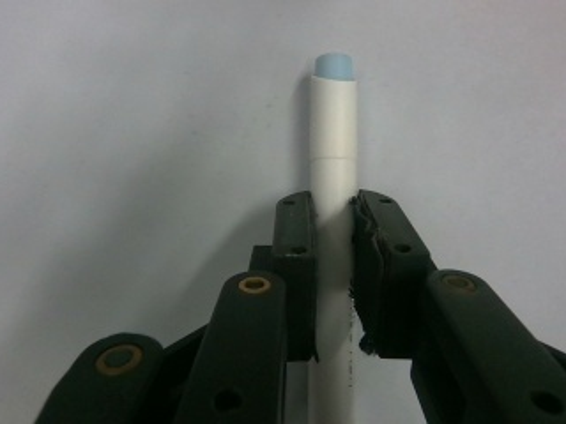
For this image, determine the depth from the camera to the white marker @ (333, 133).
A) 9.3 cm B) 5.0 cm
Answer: A)
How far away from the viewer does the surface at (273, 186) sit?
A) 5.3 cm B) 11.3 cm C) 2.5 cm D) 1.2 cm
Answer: B)
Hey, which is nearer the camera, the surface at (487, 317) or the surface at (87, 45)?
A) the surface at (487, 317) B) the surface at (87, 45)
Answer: A)
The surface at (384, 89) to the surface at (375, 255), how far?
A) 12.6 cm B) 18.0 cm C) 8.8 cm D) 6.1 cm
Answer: D)
